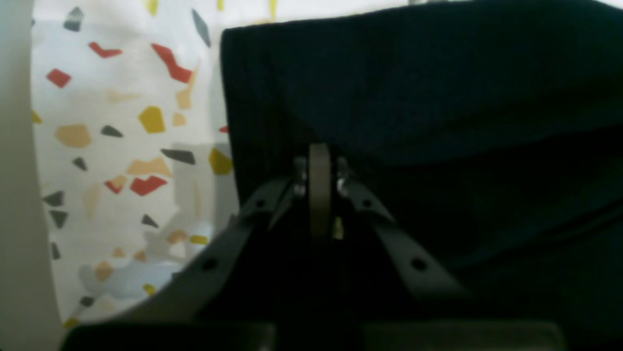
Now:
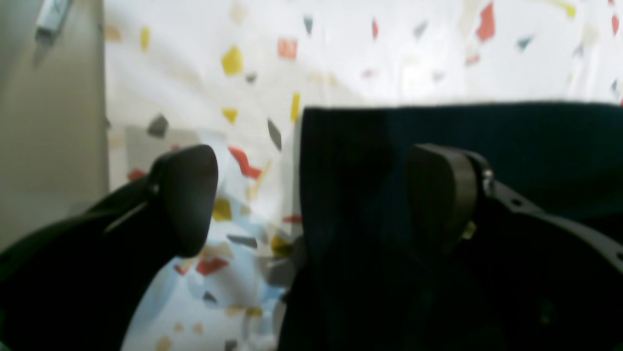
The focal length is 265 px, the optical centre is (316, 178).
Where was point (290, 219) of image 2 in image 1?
[225, 131]
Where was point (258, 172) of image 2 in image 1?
[188, 74]
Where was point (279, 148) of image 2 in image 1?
[208, 43]
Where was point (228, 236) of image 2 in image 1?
[158, 153]
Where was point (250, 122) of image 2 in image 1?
[173, 12]
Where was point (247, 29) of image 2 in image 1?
out of view
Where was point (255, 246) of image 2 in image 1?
[189, 166]
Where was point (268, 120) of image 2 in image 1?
[193, 10]
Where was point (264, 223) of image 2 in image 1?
[196, 137]
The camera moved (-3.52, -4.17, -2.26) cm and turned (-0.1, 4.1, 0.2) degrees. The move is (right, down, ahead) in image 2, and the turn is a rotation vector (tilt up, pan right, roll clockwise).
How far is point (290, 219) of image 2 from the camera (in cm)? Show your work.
In image 1: (225, 131)
Lens distortion: small
Corrected for the turn = (225, 131) rotated by (0.1, -4.1, -0.2) degrees = (203, 130)
Shift in y = 130 - 219 = -89 px
Pixels from centre = 130 - 178 = -48 px
Depth = (focal length · move down - pixels from centre · move ahead) / shift = (265 · (-4.17) - (-48) · (-2.26)) / (-89) = (-1105.05 - 108.48) / (-89) = -1213.53 / (-89) = 13.6 cm
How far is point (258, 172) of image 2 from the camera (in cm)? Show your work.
In image 1: (188, 74)
Lens distortion: small
Corrected for the turn = (188, 74) rotated by (0.1, -4.1, -0.2) degrees = (163, 70)
Shift in y = 70 - 172 = -102 px
Pixels from centre = 70 - 178 = -108 px
Depth = (focal length · move down - pixels from centre · move ahead) / shift = (265 · (-4.17) - (-108) · (-2.26)) / (-102) = (-1105.05 - 244.08) / (-102) = -1349.13 / (-102) = 13.2 cm
